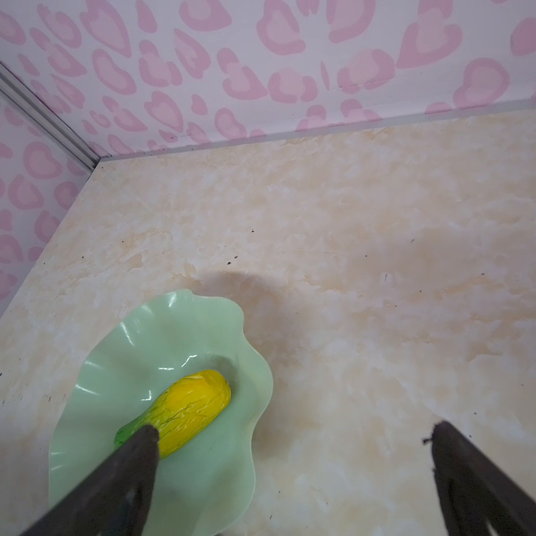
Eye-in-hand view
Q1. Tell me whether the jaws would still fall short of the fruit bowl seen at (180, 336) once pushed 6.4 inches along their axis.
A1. Yes.

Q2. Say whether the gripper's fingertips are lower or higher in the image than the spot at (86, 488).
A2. Higher.

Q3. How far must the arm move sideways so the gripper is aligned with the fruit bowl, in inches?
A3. 5 inches to the left.

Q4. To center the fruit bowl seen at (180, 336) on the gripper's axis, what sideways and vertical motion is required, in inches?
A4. 5 inches to the left, then 5 inches down.

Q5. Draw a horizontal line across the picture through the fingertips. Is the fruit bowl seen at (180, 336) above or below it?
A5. Above.

